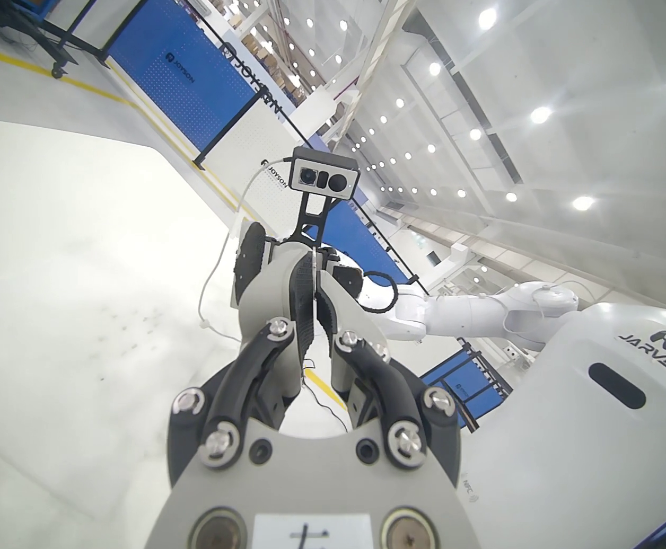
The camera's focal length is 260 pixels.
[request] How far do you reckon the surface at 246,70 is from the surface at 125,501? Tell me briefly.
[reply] Just about 3.63 m.
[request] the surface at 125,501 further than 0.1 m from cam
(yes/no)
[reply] Yes
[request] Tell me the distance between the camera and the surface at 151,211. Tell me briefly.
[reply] Maybe 0.45 m.
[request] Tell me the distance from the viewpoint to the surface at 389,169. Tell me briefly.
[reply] It's about 6.67 m away.
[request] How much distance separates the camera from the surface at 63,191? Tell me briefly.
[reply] Maybe 0.30 m.
